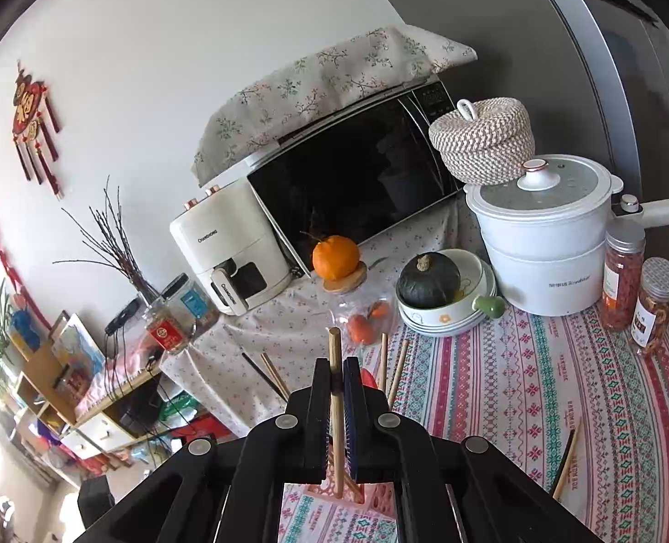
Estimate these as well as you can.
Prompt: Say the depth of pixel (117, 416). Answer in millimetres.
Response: 756 mm

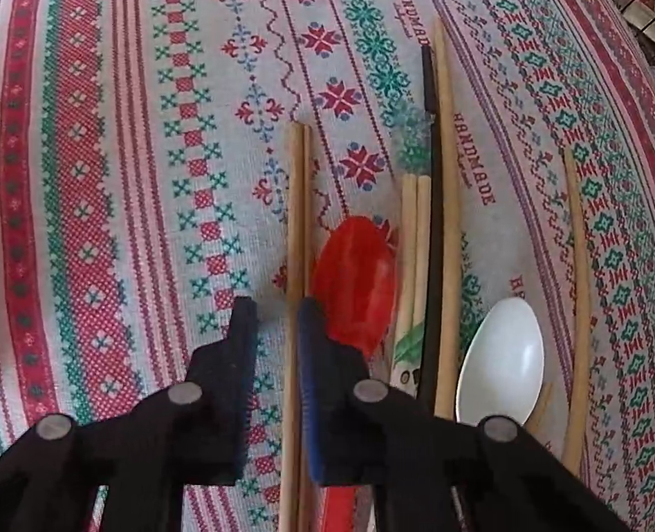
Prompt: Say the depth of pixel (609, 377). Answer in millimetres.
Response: 158 mm

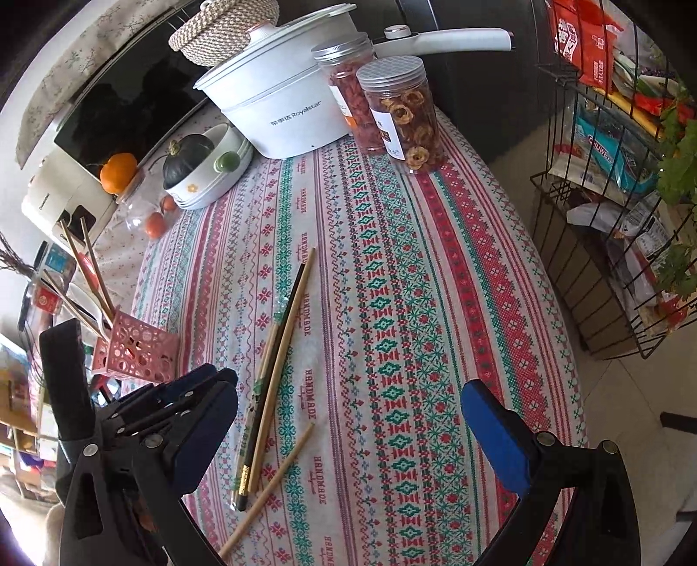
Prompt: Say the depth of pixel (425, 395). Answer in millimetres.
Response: 172 mm

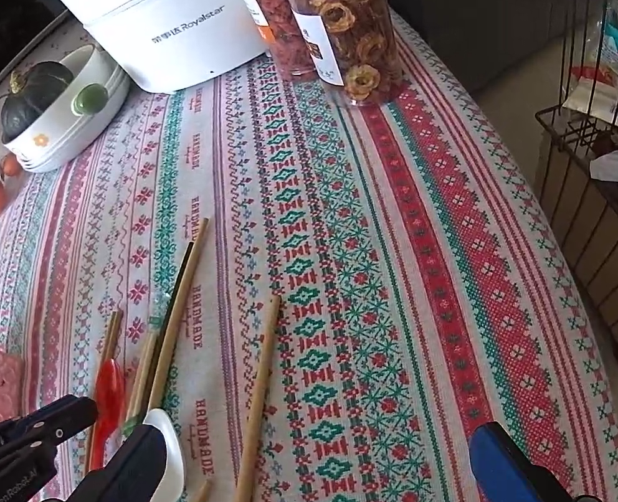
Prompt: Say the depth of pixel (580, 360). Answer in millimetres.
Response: 138 mm

